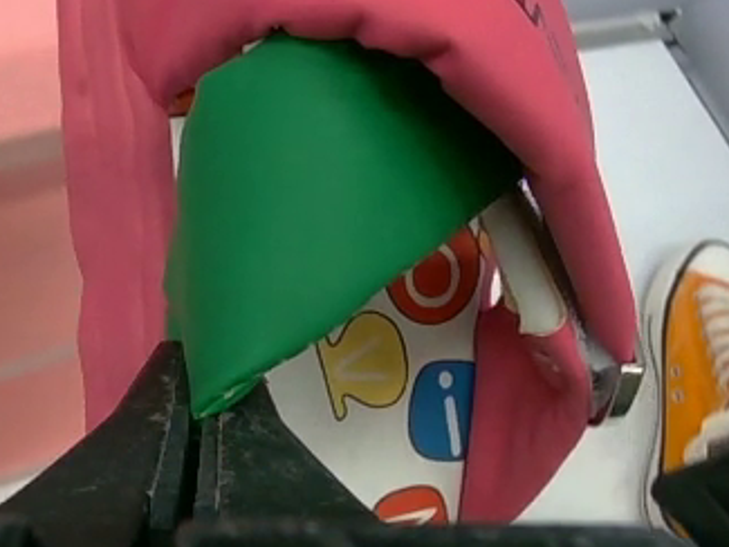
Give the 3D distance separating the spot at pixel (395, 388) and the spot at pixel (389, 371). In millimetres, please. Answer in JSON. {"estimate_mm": 4}
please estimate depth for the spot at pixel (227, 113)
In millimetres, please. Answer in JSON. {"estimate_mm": 117}
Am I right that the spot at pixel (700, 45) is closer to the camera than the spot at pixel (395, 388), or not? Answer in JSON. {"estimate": false}
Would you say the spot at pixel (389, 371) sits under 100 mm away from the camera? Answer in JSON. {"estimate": false}
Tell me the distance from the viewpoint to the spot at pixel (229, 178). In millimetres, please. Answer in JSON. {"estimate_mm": 114}
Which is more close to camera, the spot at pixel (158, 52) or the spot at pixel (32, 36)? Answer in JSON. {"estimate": "spot at pixel (158, 52)"}
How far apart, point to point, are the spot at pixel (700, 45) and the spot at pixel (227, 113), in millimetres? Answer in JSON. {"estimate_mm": 884}
